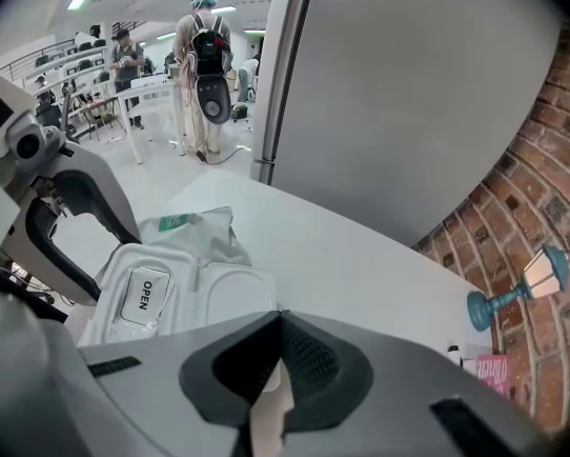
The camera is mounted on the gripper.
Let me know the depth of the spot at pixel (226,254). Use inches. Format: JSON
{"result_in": 4.5}
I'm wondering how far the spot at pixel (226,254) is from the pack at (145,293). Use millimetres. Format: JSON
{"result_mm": 63}
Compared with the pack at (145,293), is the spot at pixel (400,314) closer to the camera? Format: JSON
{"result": false}
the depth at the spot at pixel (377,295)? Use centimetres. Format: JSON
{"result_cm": 15.7}
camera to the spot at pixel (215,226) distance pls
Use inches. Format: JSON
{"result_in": 4.9}
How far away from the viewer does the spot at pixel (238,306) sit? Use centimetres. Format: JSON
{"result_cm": 10.1}
